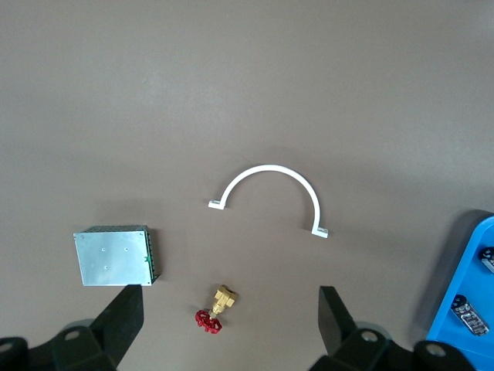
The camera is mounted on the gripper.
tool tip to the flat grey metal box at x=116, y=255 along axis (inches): 13
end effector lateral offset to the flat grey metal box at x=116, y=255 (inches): 9 to the left
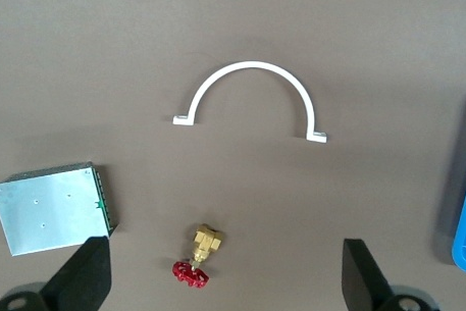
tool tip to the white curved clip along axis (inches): 13
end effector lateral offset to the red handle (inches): 3 to the left
